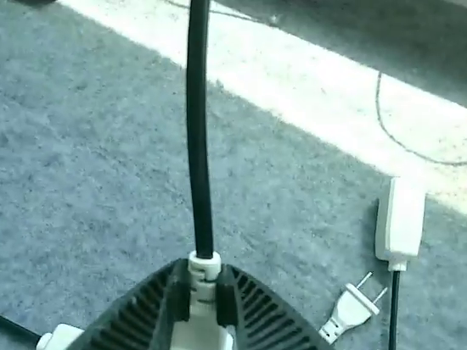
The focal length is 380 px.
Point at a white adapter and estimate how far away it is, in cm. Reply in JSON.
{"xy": [399, 218], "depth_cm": 22.9}
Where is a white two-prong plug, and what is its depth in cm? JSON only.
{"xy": [198, 339], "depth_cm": 12.7}
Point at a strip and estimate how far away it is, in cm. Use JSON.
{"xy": [52, 344], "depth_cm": 20.6}
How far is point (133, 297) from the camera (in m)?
0.11
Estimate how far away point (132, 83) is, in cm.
30.8
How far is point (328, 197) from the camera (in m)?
0.27
